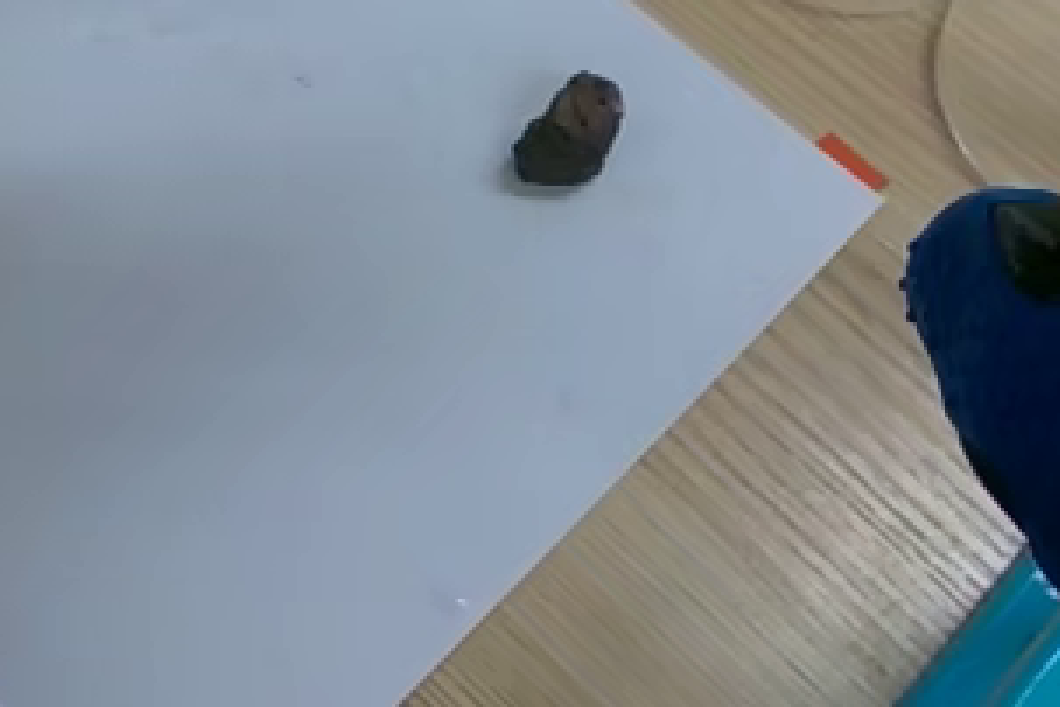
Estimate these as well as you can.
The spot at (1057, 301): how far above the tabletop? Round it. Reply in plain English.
It's 20 cm up.

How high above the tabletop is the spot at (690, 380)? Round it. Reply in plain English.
Its height is 0 cm.

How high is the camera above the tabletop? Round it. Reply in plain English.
It's 28 cm up.

